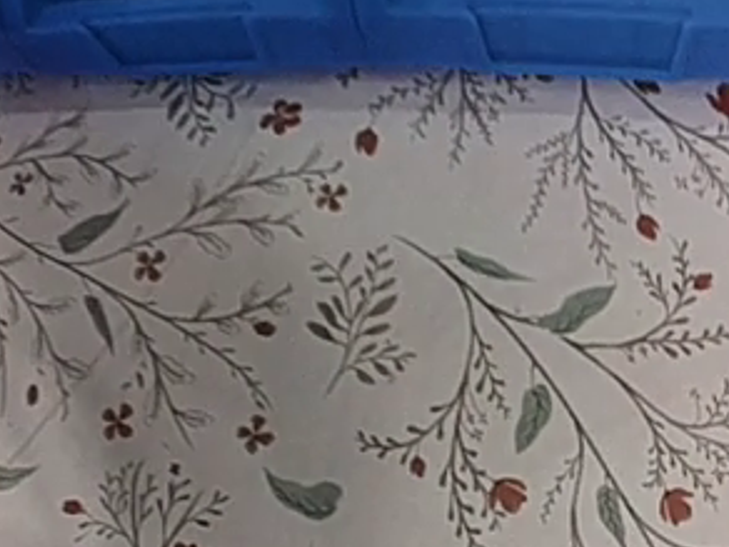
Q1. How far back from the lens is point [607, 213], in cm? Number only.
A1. 29

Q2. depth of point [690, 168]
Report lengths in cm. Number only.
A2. 29

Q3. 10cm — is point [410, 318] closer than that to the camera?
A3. no

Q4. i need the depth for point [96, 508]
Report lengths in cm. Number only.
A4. 29

